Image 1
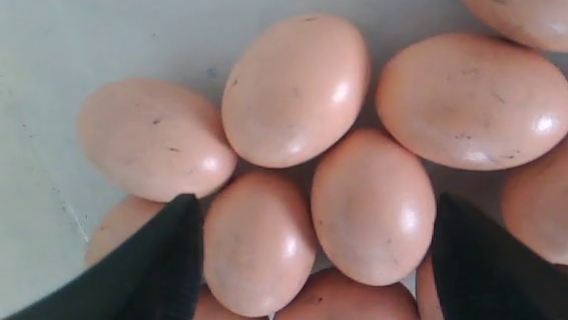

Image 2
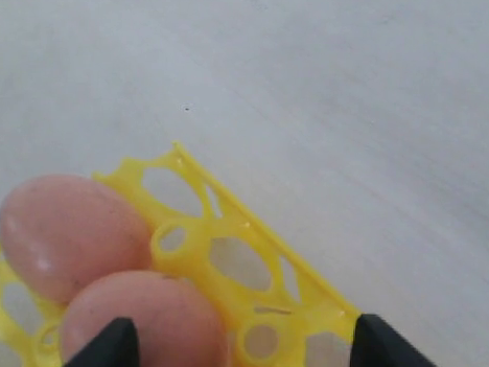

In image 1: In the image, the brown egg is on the right.
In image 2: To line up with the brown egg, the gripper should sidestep left.
